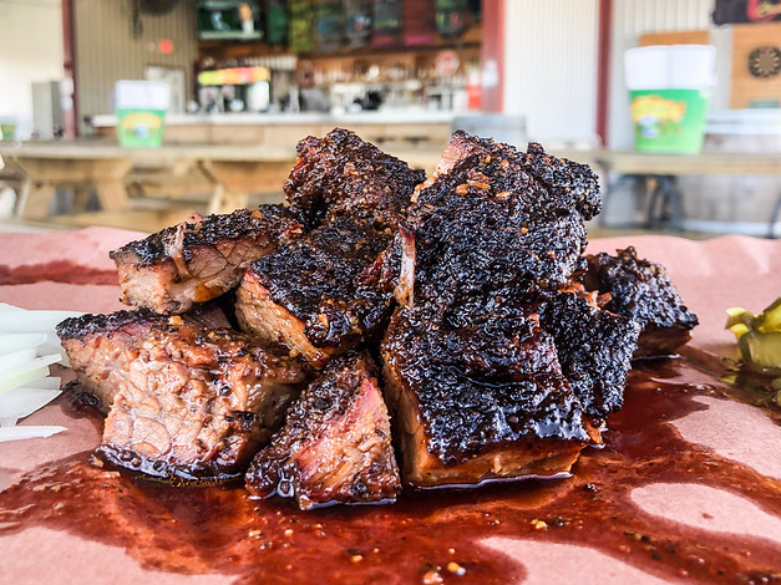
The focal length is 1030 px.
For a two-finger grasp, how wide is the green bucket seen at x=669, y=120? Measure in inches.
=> 7.9 in.
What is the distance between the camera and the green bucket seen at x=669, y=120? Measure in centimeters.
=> 283.8 cm.
